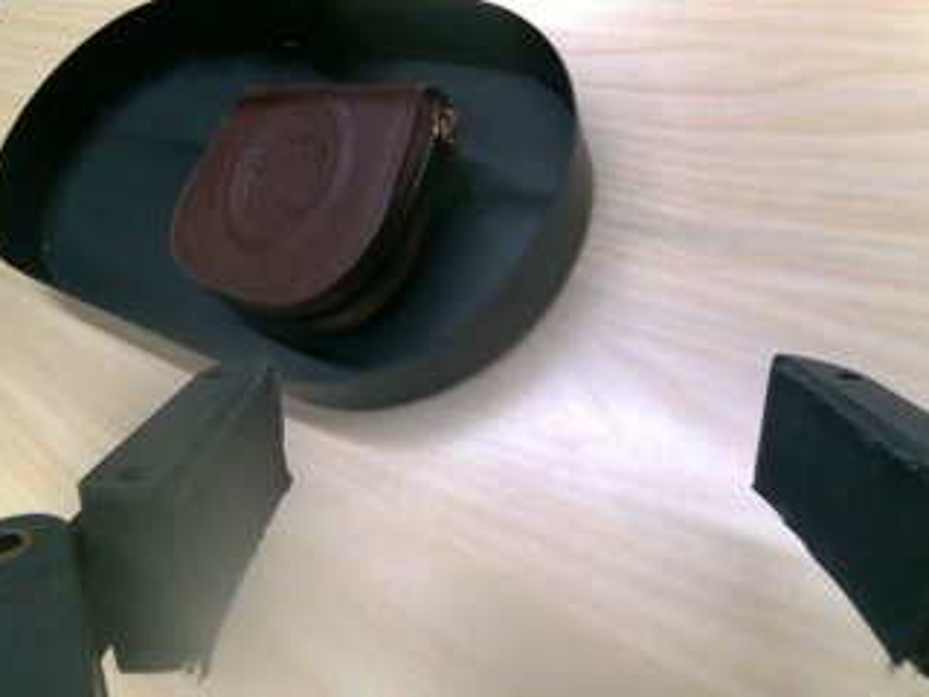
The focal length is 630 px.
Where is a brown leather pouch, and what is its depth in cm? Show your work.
Pixel: (326, 172)
Opposite edges: (259, 309), (367, 84)
Apparent size = √((367 - 259)² + (309 - 84)²) = 250 px
Real size ≈ 8.3 cm
Depth = focal length × real size / apparent size = 630 × 8.3 / 250 = 20.9 cm
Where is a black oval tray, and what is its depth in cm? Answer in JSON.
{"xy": [120, 120], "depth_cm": 33.4}
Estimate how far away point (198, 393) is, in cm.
8.6
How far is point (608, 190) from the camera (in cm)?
21.0
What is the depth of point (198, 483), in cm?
7.1
